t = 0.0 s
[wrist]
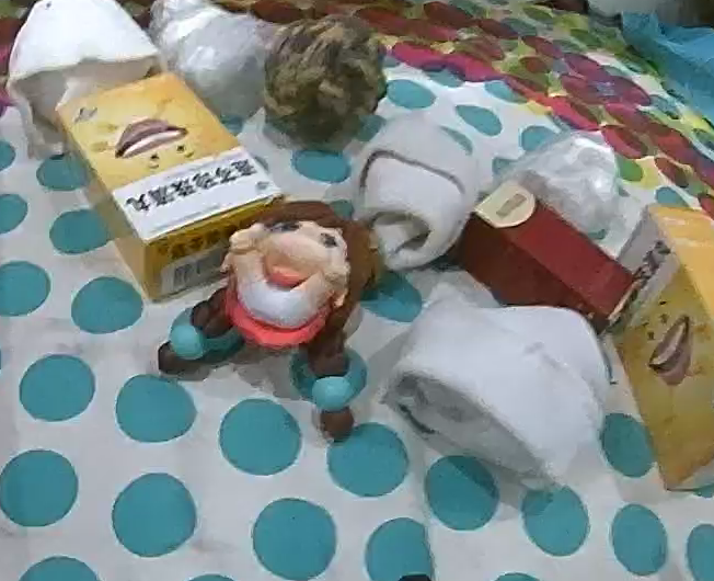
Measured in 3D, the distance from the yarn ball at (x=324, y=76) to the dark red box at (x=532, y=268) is 0.107 m.
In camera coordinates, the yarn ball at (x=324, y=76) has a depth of 0.257 m.
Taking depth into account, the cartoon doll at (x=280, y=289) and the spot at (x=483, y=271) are 0.092 m apart.
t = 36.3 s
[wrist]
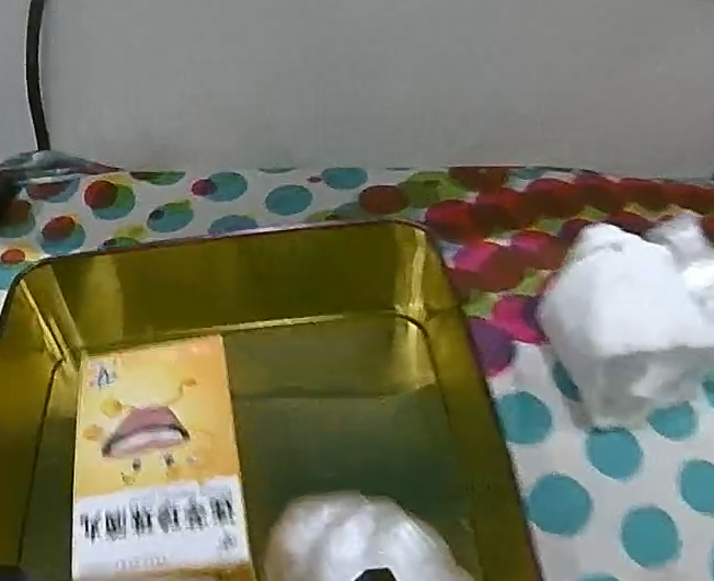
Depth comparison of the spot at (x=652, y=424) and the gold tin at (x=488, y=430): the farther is the spot at (x=652, y=424).
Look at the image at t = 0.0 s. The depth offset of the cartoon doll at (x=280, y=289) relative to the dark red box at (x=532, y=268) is -0.049 m.
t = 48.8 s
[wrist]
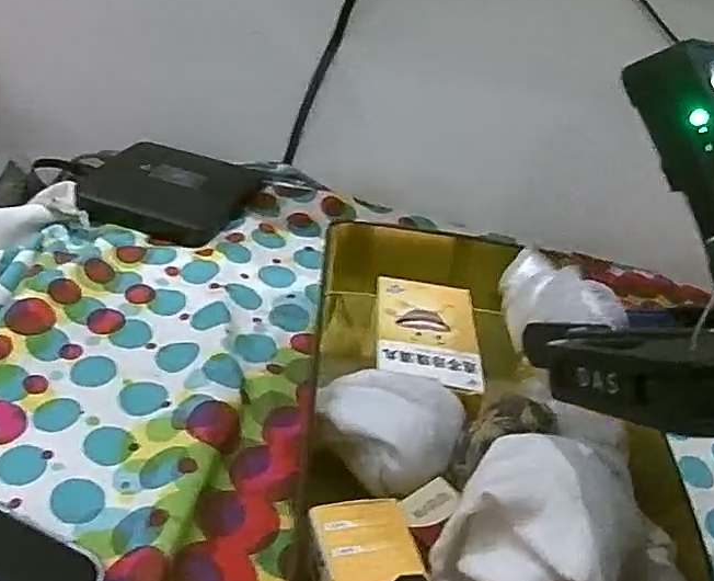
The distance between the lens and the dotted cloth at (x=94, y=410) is 0.300 m.
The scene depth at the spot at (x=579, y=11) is 0.432 m.
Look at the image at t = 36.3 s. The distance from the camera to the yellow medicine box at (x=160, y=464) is 0.189 m.
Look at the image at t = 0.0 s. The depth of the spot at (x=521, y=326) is 0.186 m.
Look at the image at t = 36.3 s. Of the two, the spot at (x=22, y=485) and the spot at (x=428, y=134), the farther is the spot at (x=428, y=134).
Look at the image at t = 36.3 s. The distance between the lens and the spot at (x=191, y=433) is 0.197 m.
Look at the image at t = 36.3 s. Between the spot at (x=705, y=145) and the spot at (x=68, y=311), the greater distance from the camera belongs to the spot at (x=705, y=145).
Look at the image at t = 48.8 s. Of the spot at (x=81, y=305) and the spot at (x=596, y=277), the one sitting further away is the spot at (x=596, y=277).
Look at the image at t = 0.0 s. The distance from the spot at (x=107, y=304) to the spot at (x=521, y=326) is 0.134 m.
